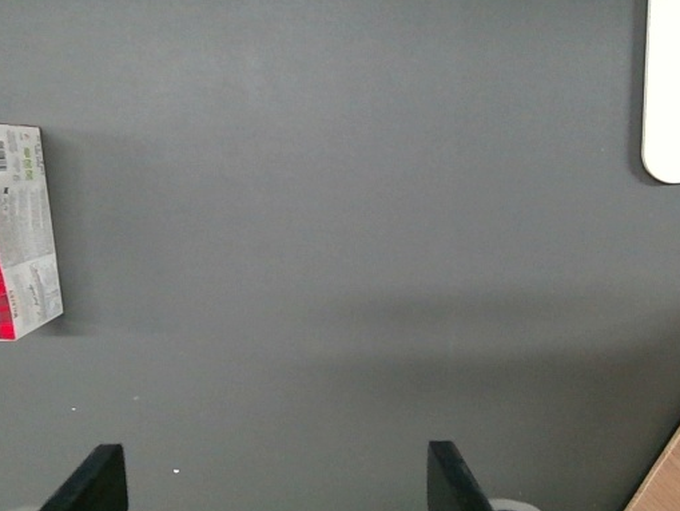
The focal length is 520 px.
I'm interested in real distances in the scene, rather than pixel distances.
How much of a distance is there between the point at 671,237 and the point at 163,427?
62.3 cm

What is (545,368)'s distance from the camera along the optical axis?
607mm

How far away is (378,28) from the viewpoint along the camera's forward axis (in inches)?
21.38

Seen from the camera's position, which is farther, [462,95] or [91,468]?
[462,95]

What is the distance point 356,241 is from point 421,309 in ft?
0.356

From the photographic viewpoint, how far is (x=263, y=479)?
63.4 cm

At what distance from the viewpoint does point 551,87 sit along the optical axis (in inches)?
21.79

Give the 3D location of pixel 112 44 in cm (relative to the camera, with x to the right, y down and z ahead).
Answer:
(-24.0, -22.2, 54.4)

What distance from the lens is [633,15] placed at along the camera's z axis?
0.542 m

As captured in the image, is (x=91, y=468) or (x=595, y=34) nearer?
(x=91, y=468)

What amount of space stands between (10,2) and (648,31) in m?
0.654

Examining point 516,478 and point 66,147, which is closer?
point 66,147

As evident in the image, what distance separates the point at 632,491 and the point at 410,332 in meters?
0.341

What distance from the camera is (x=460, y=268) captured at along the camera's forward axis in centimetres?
58.6

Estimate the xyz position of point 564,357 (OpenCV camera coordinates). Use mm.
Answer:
(258, 118, 605)

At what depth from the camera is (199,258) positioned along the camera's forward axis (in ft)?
1.916

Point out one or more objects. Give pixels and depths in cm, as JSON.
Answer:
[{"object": "red cookie box", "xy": [7, 228], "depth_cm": 50.0}]

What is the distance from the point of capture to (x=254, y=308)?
595 millimetres
